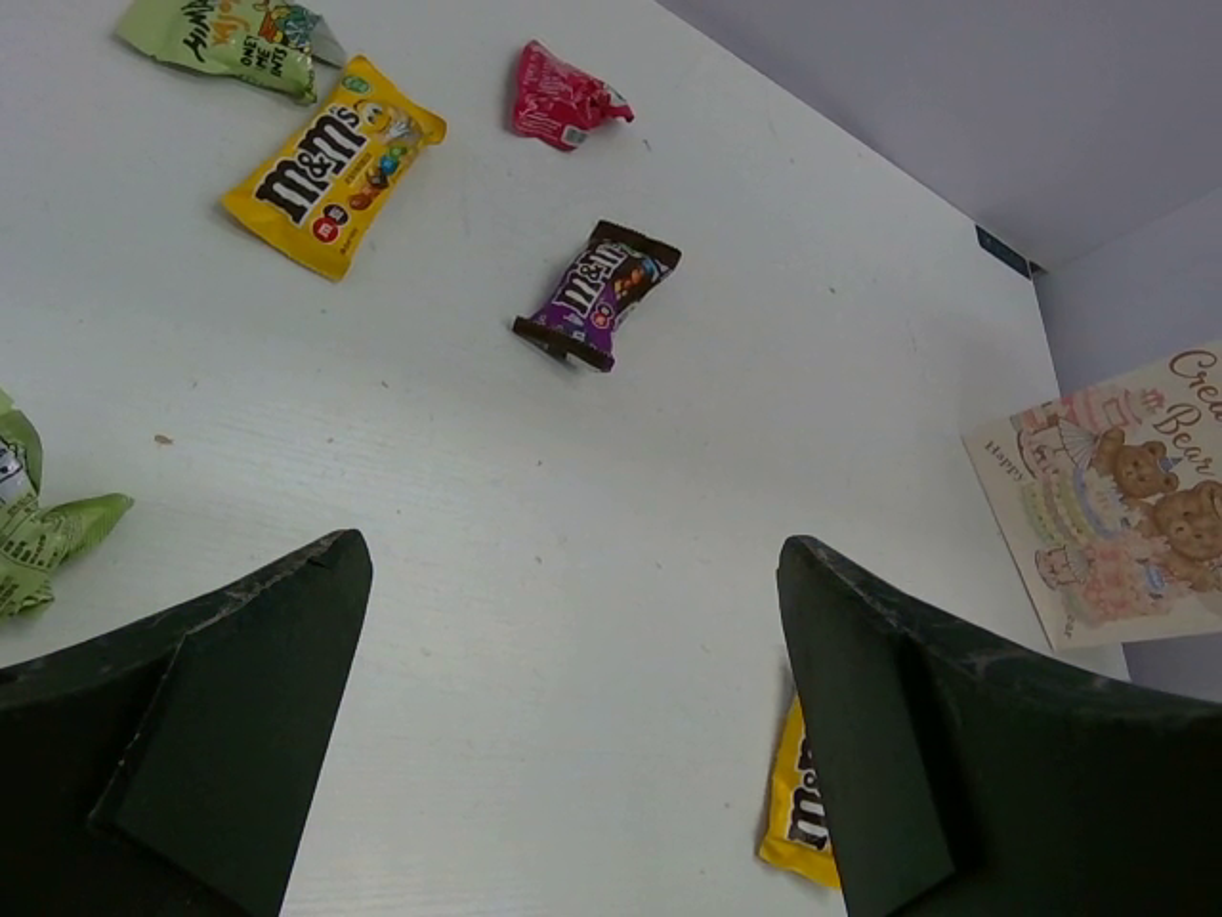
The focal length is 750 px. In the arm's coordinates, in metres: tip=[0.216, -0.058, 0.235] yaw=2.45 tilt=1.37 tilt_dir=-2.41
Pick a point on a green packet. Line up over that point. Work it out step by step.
Green packet: at (41, 539)
Going straight down, the gripper lands at: (287, 686)
Offset right in the picture ≈ -0.099 m
Offset up in the picture ≈ 0.039 m
Picture right, in the arm's axes = (cos(yaw), sin(yaw)) = (cos(2.45), sin(2.45)) = (-0.770, 0.638)
Picture up, in the arm's axes = (-sin(yaw), cos(yaw)) = (-0.638, -0.770)
Move = offset right × picture right + offset up × picture up = -0.099 × (-0.770, 0.638) + 0.039 × (-0.638, -0.770) = (0.051, -0.093) m
Goal = tip + move = (0.216, -0.058) + (0.051, -0.093) = (0.267, -0.151) m
Length of the move = √(0.051² + (-0.093)²) = 0.106 m
Lined up before moving (within 0.02 m)? 0.106 ≥ 0.02, so no
